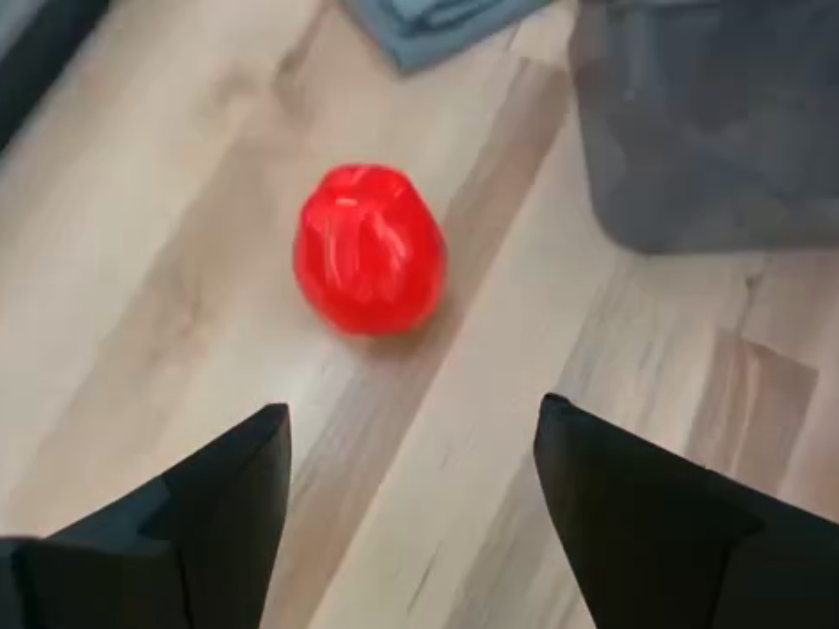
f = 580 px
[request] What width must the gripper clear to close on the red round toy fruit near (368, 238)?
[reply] Around 5.2 centimeters, I'd say.
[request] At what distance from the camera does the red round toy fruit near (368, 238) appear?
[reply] The camera is 19.1 centimeters from the red round toy fruit near (368, 238).
